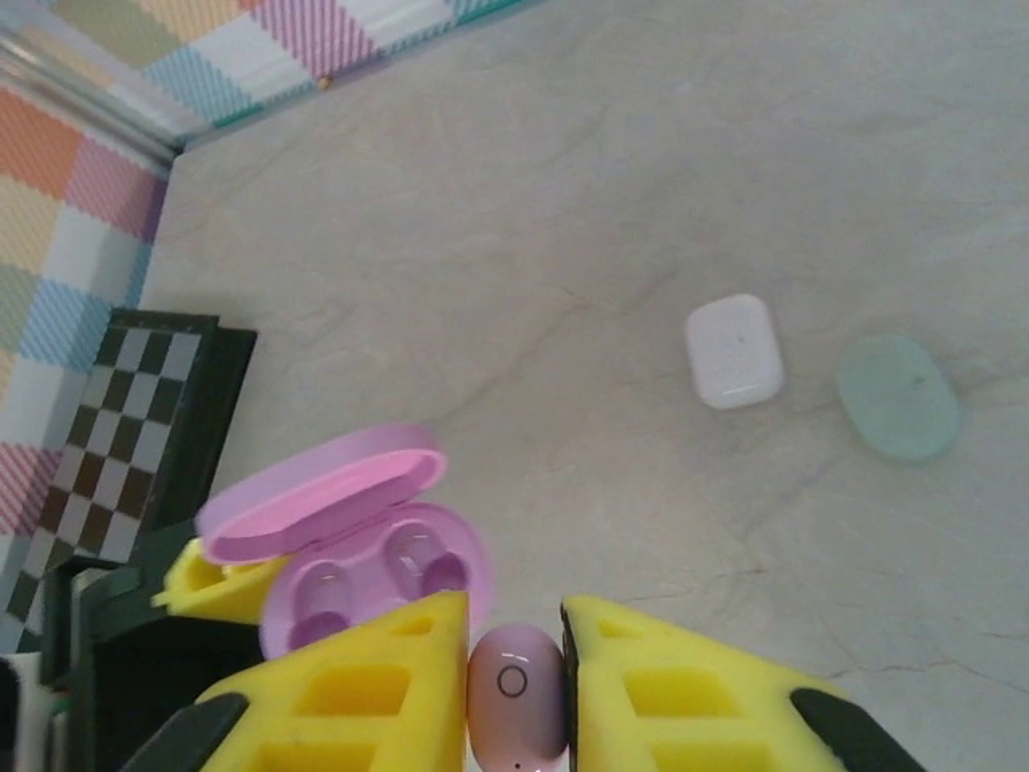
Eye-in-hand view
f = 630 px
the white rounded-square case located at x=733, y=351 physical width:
5 centimetres
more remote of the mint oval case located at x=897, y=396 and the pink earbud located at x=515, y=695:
the mint oval case
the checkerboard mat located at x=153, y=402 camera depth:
54 centimetres
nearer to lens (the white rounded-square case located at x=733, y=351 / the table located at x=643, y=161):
the white rounded-square case
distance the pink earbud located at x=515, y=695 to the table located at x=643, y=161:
38 centimetres
